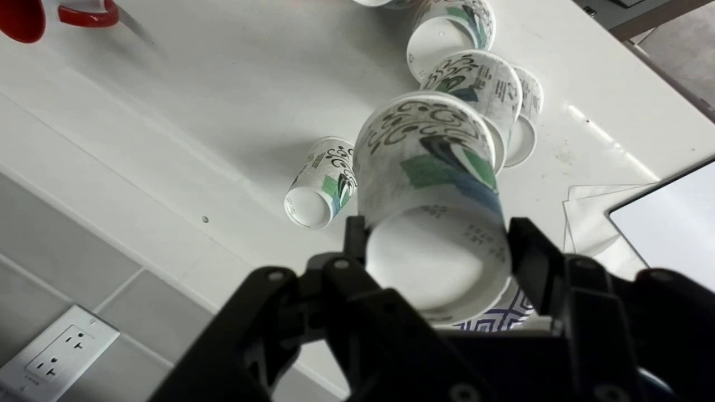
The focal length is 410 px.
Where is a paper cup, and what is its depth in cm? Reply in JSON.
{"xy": [324, 187], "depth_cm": 46.6}
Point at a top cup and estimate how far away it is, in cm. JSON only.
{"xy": [455, 23], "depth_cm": 34.5}
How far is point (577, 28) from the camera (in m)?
0.411
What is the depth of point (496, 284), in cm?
17.1
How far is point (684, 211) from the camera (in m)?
0.469
